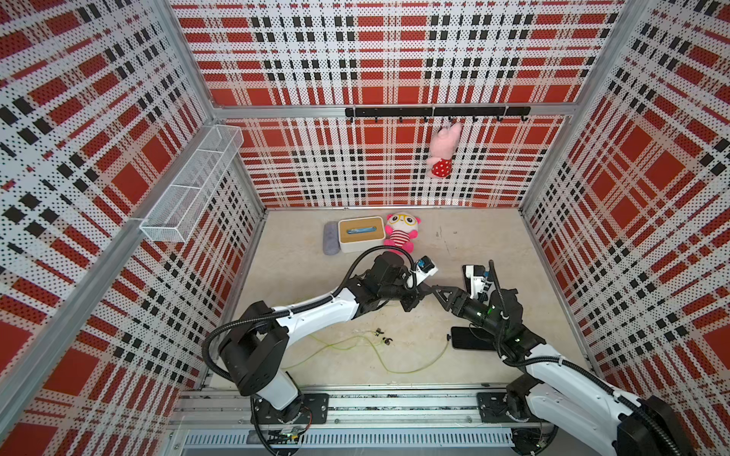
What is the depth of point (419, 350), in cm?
85.5
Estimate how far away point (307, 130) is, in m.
0.985
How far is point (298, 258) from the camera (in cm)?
107.7
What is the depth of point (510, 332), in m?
0.636
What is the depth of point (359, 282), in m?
0.648
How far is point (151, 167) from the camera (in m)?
0.690
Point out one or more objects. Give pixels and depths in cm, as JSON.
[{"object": "pink pig plush hanging", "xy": [440, 164], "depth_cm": 99.4}, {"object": "grey oval pad", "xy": [331, 246], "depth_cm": 107.3}, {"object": "metal base rail", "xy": [392, 418], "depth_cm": 74.4}, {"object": "black hook rail", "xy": [451, 112], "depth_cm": 89.0}, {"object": "white wire mesh basket", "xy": [172, 218], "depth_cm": 69.6}]
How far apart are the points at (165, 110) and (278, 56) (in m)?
0.339
